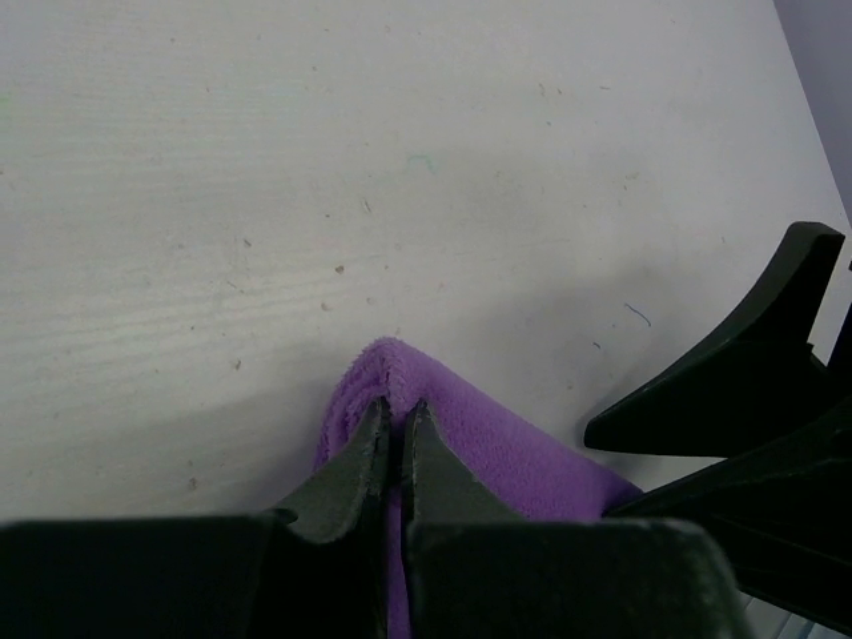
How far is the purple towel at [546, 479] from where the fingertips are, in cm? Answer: Approximately 5.7 cm.
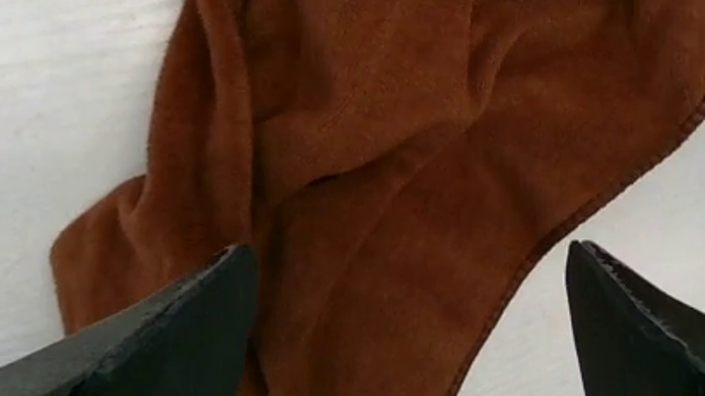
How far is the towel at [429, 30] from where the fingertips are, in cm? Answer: Approximately 9.8 cm.
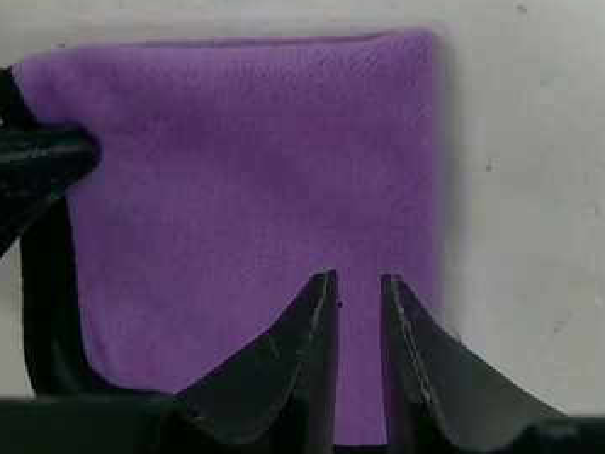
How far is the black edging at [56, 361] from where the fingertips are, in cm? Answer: Approximately 15.4 cm.
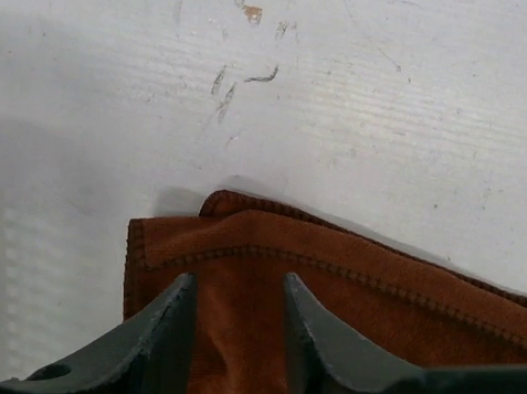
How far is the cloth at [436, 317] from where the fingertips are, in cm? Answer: Approximately 11.3 cm.
